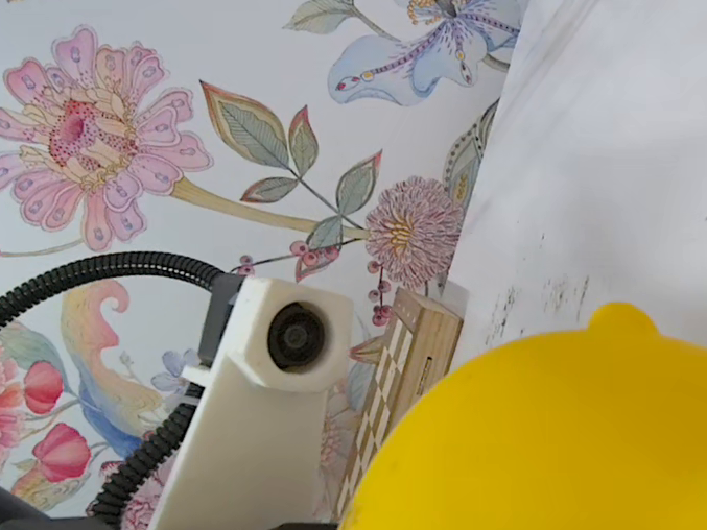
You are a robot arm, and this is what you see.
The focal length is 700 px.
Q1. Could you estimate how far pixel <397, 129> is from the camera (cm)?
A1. The camera sees pixel <397, 129> at a depth of 61.3 cm.

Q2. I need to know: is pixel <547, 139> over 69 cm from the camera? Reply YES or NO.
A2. NO

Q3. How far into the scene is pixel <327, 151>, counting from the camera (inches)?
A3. The depth of pixel <327, 151> is 24.0 in.

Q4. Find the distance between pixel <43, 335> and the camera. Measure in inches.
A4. The camera is separated from pixel <43, 335> by 23.7 in.

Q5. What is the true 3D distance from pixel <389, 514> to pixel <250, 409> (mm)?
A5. From pixel <389, 514> to pixel <250, 409> it is 139 mm.

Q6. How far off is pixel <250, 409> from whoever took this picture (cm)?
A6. The distance between the lens and pixel <250, 409> is 21.7 cm.

